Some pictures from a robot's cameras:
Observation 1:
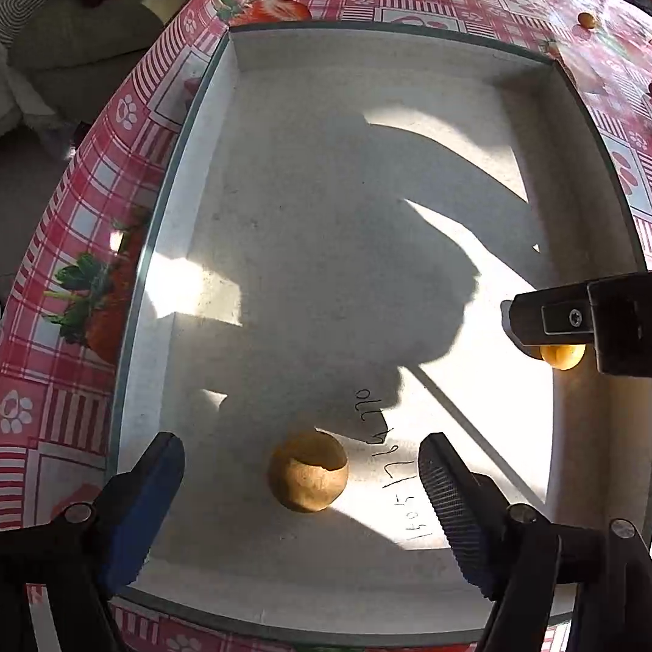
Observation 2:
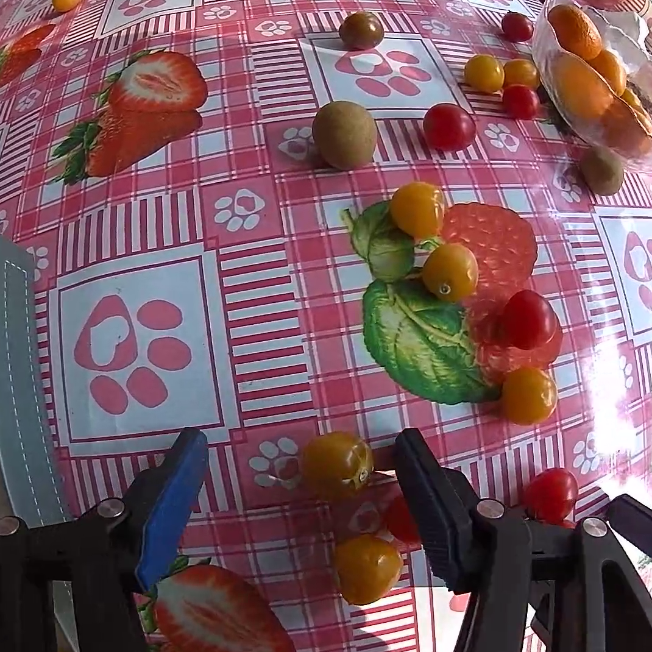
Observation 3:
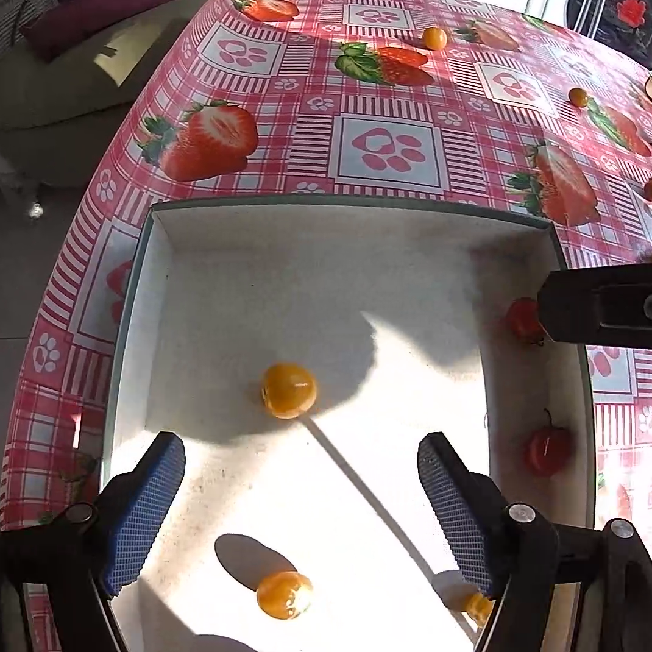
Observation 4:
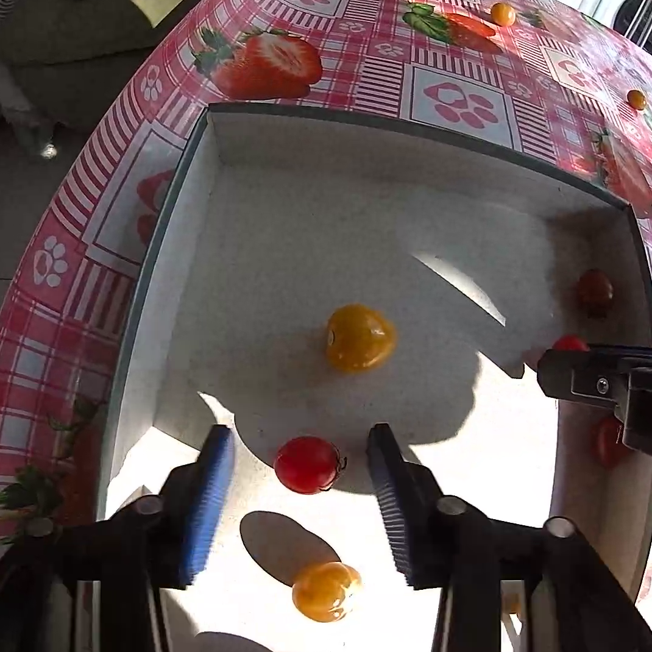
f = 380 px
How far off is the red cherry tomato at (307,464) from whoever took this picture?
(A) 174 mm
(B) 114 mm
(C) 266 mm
(B)
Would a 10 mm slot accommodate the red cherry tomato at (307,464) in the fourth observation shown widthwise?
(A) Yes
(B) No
(B)
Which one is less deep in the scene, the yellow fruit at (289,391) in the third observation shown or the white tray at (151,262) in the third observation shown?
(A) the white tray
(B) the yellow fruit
(B)
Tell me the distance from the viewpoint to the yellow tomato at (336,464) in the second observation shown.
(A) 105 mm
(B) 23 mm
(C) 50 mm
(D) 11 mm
(A)
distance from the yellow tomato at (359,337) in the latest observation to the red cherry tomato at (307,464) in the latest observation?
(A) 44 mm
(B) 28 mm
(A)
